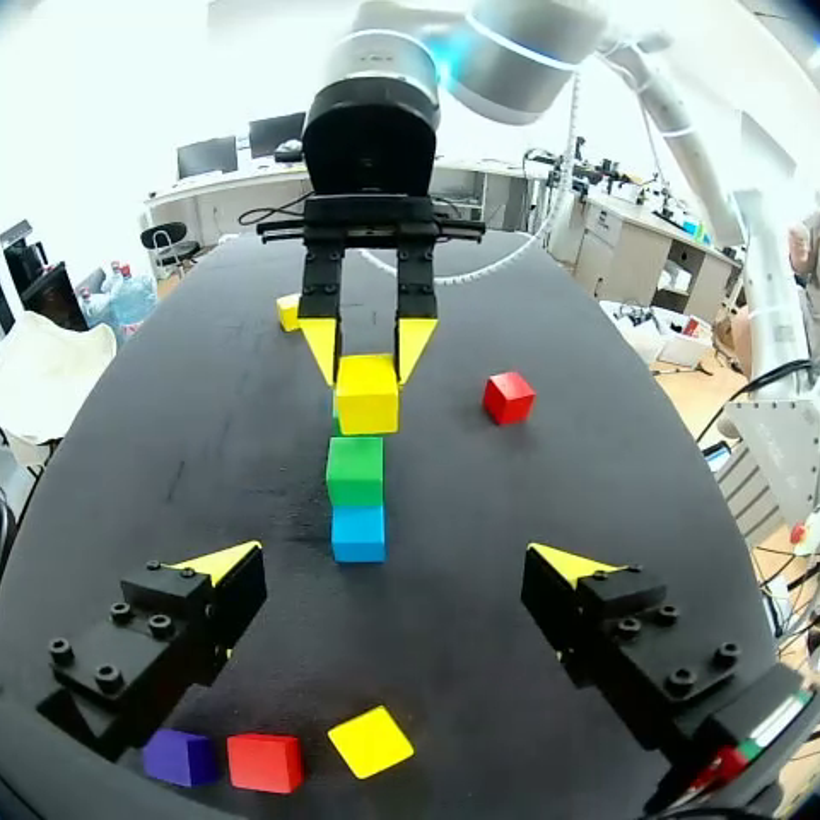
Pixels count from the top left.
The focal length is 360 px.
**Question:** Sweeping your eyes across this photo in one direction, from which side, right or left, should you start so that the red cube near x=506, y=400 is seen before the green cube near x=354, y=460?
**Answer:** right

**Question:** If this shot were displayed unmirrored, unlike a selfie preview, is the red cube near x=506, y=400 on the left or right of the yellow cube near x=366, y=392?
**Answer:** right

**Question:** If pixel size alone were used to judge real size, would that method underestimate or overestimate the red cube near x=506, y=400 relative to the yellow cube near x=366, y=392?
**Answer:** underestimate

